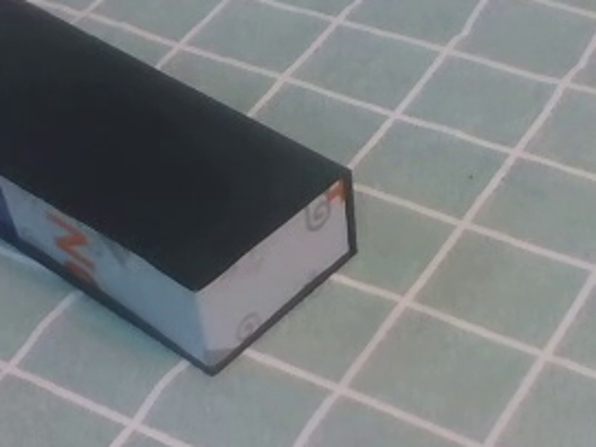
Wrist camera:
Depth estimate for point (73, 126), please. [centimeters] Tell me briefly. Estimated at 44.1 cm.
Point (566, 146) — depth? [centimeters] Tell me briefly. About 50.0 cm.
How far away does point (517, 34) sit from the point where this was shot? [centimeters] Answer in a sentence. It's about 55.2 cm away.
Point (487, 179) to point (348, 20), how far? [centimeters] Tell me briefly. Approximately 11.2 cm.
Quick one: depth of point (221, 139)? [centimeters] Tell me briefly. Estimated at 43.0 cm.
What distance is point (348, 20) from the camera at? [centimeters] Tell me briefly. 56.1 cm, roughly.
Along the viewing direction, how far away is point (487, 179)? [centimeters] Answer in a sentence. Its depth is about 48.4 cm.
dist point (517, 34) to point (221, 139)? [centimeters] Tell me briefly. About 17.5 cm, straight-line.
